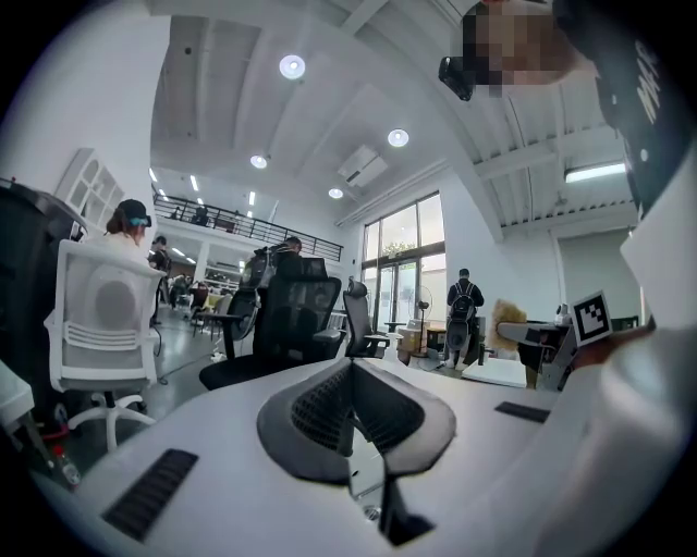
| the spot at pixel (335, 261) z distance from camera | 6617 millimeters |
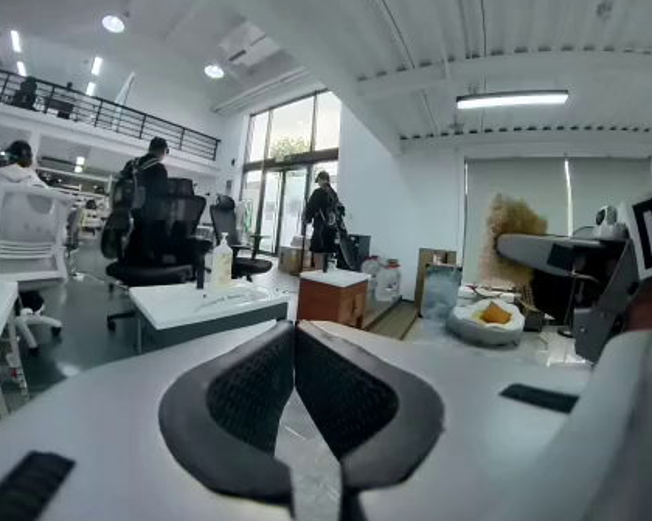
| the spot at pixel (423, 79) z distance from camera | 1829 millimeters |
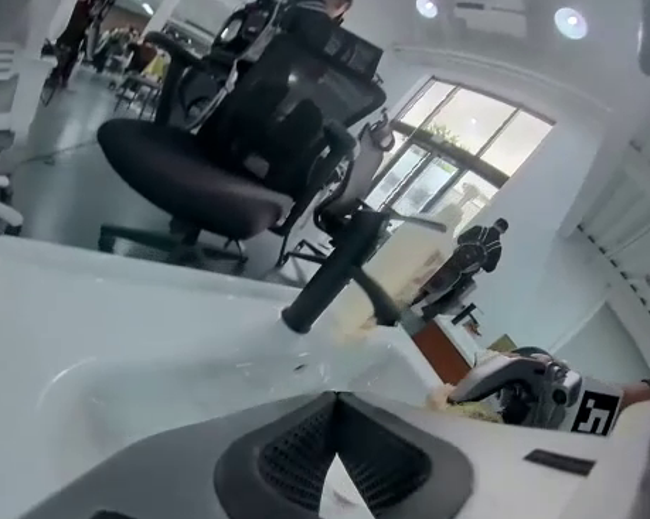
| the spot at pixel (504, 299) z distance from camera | 2558 millimeters |
